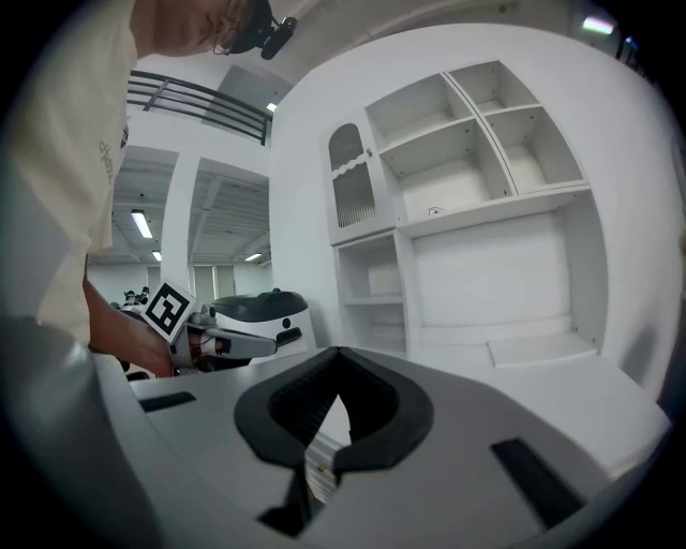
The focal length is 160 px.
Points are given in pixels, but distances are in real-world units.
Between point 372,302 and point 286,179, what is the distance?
1.407 m

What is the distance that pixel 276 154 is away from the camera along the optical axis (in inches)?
60.66

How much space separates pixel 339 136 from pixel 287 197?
2.786 ft

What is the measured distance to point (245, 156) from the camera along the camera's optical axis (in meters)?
1.392

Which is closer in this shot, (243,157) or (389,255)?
(389,255)

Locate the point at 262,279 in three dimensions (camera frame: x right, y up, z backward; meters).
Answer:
(-3.133, -0.305, -5.967)

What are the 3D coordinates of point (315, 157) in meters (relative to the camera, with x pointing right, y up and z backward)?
(-0.207, 0.900, -1.111)

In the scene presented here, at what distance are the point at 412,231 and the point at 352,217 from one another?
0.244 meters

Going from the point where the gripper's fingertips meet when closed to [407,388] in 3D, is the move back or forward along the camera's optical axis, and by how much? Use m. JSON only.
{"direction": "back", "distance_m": 0.047}

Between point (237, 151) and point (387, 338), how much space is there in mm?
2167

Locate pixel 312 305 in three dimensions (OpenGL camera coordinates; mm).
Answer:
(-217, -245, -1159)

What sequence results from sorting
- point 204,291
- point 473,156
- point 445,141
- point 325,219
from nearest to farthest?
point 445,141, point 473,156, point 325,219, point 204,291

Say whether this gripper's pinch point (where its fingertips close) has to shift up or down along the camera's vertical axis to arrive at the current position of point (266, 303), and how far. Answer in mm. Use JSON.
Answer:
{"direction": "down", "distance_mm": 105}

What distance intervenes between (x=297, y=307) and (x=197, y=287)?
21.134 ft

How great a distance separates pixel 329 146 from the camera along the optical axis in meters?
0.698

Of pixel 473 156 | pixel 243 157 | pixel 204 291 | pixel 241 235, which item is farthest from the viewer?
pixel 204 291

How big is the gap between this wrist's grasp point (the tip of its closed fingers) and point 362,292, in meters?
0.723

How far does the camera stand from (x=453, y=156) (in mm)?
538

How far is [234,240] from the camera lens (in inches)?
151.62

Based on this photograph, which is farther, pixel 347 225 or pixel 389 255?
pixel 389 255

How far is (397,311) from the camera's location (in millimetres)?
788

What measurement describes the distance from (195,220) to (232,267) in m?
4.132

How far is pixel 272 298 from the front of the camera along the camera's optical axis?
775 millimetres

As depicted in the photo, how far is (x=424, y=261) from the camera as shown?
69.9cm

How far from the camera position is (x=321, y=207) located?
1079 millimetres

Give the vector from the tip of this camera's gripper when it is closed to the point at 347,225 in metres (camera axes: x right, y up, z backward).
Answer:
(0.030, 0.241, -0.542)

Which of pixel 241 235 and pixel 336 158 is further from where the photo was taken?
pixel 241 235
